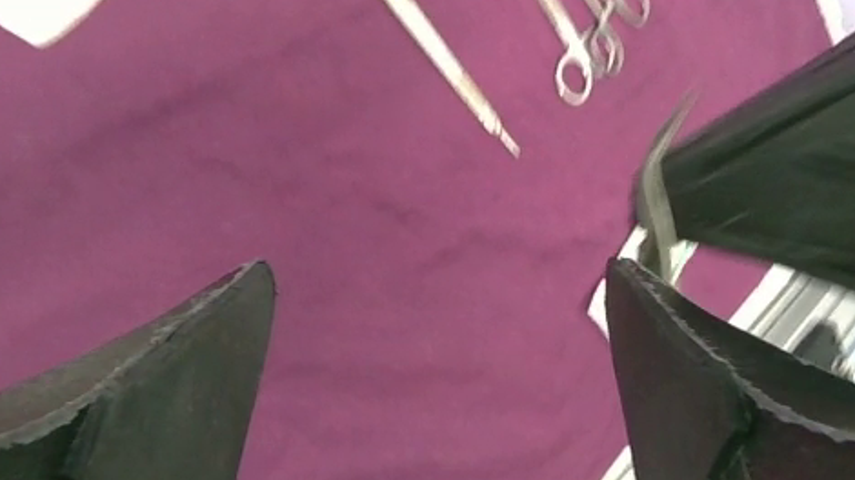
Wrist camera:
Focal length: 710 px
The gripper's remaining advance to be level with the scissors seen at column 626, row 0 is 28.3 cm.
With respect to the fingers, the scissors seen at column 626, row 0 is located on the right.
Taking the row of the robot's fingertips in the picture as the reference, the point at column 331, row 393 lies below it.
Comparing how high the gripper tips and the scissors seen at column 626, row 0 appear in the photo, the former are lower.
